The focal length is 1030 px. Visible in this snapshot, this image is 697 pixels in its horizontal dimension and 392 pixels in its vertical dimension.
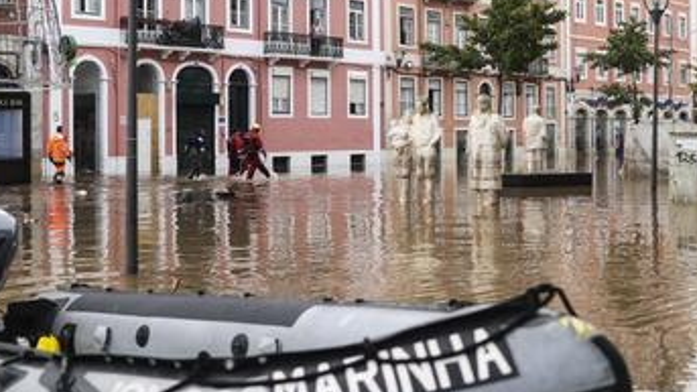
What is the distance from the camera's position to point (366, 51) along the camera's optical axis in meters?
44.1

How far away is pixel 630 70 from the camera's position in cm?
5188

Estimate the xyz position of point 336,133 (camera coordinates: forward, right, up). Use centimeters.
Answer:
(4269, -52, 259)

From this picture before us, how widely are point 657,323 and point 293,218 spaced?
33.7 feet

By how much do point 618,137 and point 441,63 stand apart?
11.6 metres

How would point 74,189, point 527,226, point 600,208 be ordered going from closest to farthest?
point 527,226, point 600,208, point 74,189

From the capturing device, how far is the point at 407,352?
3.52 metres

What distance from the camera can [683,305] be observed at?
8645 millimetres

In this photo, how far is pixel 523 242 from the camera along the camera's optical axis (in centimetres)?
1345

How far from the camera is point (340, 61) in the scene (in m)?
42.7

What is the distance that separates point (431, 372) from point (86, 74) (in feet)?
105

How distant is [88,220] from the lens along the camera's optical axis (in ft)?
55.4

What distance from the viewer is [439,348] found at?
138 inches

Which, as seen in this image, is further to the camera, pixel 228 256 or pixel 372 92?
pixel 372 92

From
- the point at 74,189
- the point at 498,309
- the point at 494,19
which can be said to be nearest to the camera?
the point at 498,309

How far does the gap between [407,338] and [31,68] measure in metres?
14.1

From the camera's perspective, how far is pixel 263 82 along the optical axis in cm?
3938

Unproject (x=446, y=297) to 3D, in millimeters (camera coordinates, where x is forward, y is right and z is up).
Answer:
(9069, 832, -876)

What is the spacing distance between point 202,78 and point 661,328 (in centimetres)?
3100

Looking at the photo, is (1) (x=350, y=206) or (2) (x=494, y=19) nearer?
(1) (x=350, y=206)

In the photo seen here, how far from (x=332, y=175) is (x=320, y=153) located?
3.63 m

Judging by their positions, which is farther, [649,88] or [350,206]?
[649,88]

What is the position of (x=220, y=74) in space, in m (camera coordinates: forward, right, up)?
(37.77, -4.71, 4.49)
